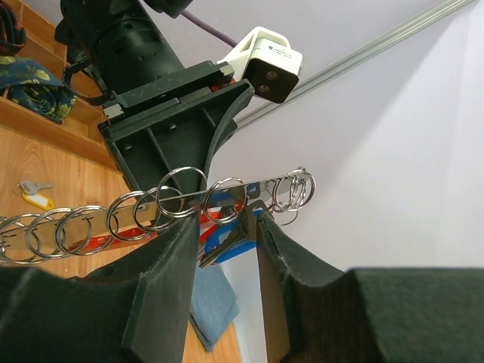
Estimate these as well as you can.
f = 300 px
end effector lateral offset to the yellow key:
30.6 centimetres left
the yellow key observed depth:
45.6 centimetres
